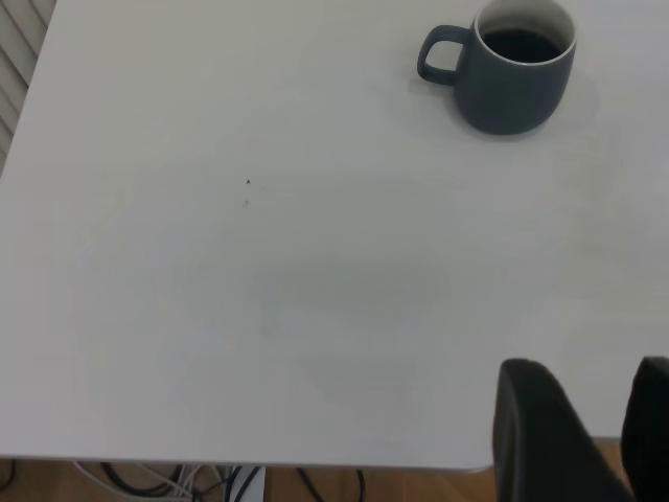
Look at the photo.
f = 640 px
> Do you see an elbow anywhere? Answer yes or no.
No.
> Locate the cup with one point.
<512, 84>
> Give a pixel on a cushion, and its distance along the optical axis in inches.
The camera can't see the cushion from here.
> Determine the distance from point <393, 117> to point <482, 15>. [inches] Roughly is fine. Use a full sentence.
In the real scene, point <393, 117> and point <482, 15> are separated by 4 inches, point to point.
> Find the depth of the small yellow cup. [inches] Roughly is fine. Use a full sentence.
The camera can't see the small yellow cup from here.
